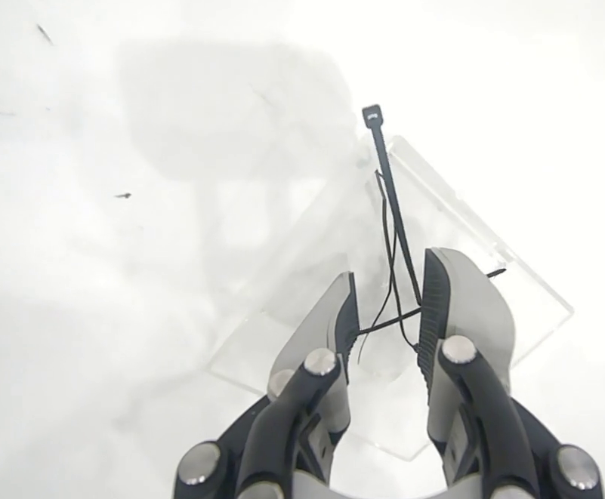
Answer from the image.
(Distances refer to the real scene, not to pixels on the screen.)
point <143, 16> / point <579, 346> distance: 24.3 centimetres
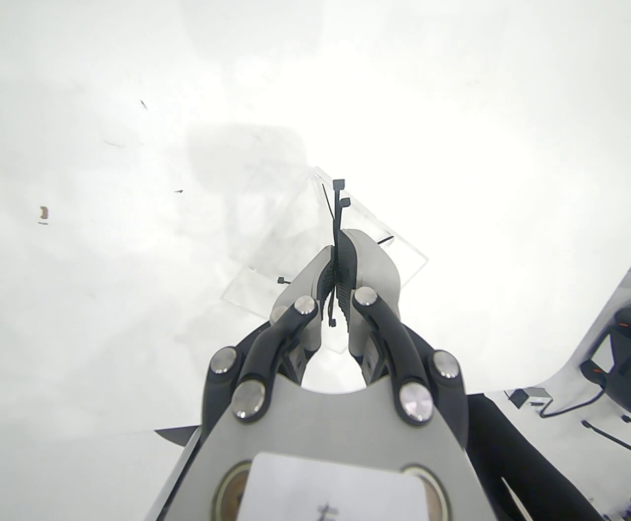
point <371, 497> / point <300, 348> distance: 4.4 centimetres
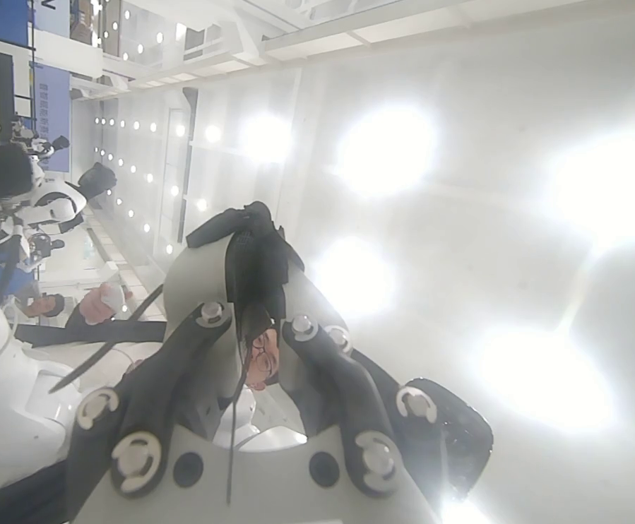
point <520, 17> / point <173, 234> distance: 579.2 centimetres
